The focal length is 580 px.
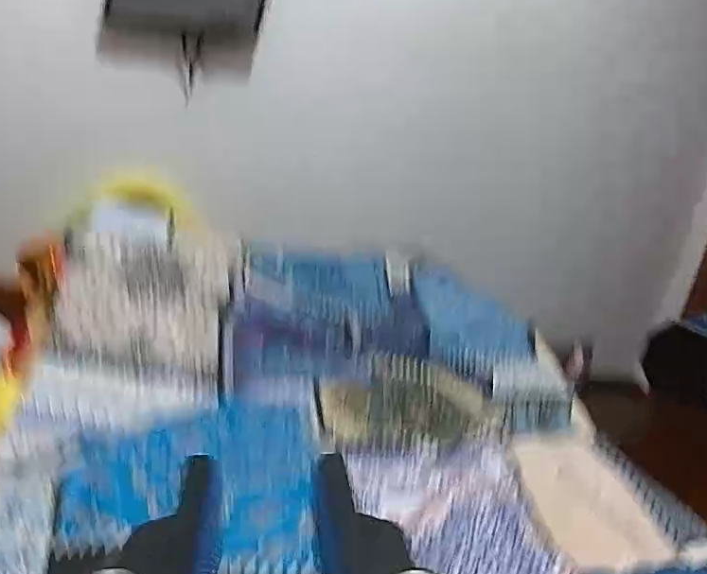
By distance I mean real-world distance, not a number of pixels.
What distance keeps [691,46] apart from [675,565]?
2073mm

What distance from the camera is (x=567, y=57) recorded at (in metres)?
1.693

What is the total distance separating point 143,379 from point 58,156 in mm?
1033

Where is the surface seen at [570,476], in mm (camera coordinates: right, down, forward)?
(230, 190, 553)

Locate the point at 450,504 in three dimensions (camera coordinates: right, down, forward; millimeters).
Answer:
(82, 172, 442)

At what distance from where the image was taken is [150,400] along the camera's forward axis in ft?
2.008

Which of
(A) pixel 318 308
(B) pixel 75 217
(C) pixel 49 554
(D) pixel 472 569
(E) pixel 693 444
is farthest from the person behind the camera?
(E) pixel 693 444

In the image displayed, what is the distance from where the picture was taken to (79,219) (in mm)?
1468

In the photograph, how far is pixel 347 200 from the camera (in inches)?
66.19

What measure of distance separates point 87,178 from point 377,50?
2.842 feet

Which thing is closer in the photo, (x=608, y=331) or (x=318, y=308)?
(x=318, y=308)

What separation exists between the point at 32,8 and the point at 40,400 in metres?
1.172

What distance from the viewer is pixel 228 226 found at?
1612 mm

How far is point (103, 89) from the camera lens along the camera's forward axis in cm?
135.6

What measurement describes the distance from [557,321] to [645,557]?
5.792 feet

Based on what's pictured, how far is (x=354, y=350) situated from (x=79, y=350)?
1.263ft

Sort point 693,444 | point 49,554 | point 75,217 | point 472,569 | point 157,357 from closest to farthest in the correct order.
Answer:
point 49,554, point 472,569, point 157,357, point 75,217, point 693,444

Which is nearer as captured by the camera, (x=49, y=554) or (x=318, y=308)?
(x=49, y=554)

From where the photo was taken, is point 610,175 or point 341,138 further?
point 610,175

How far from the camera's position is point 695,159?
2.005 metres

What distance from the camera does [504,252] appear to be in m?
1.913

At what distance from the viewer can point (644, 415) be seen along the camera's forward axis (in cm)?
221.9

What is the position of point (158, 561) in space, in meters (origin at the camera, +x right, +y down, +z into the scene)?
(-0.030, 0.043, 0.080)
